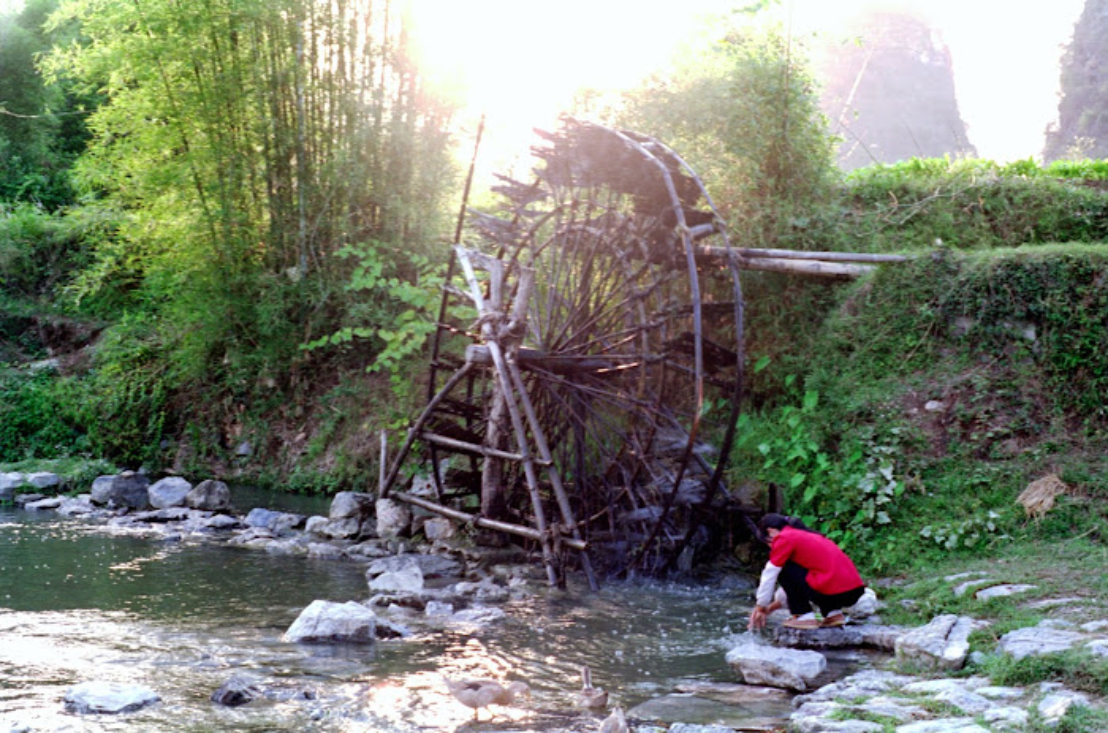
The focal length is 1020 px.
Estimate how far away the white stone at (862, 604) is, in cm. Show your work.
Edges: (874, 590), (848, 618)
Physical span ≈ 25.2 cm
Span in pixels = √((874 - 848)² + (618 - 590)²) = 38 px
Distance from the camera = focal length · physical span / span in pixels = 1020 · 25.2 / 38 = 676.4 cm
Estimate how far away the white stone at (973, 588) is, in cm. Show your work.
Edges: (953, 591), (994, 580)
Physical span ≈ 26.9 cm
Span in pixels = √((994 - 953)² + (591 - 580)²) = 42 px
Distance from the camera = focal length · physical span / span in pixels = 1020 · 26.9 / 42 = 653.3 cm
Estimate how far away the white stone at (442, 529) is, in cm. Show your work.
Edges: (423, 529), (457, 529)
Physical span ≈ 34.3 cm
Span in pixels = 457 - 423 = 34 px
Distance from the camera = focal length · physical span / span in pixels = 1020 · 34.3 / 34 = 1029.0 cm
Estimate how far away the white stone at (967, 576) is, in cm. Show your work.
Edges: (943, 579), (986, 571)
Physical span ≈ 28.8 cm
Span in pixels = √((986 - 943)² + (579 - 571)²) = 44 px
Distance from the camera = focal length · physical span / span in pixels = 1020 · 28.8 / 44 = 667.6 cm
